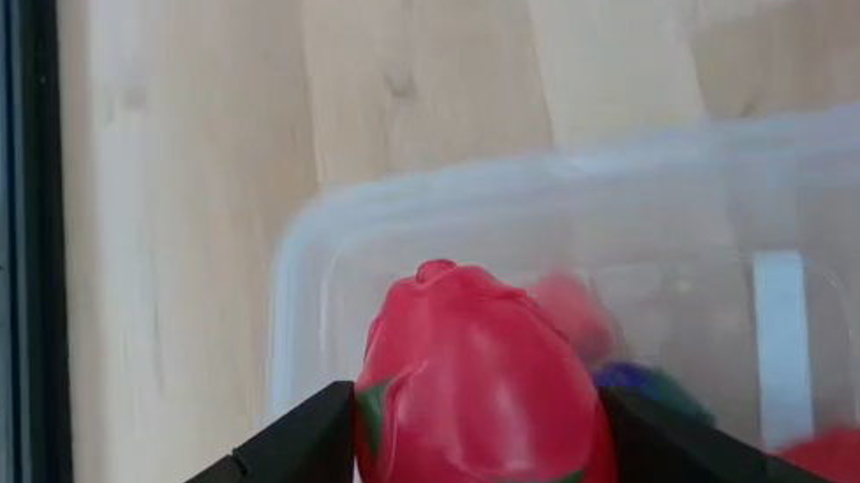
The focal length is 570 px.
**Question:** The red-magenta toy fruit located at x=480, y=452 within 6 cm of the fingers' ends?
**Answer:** Yes

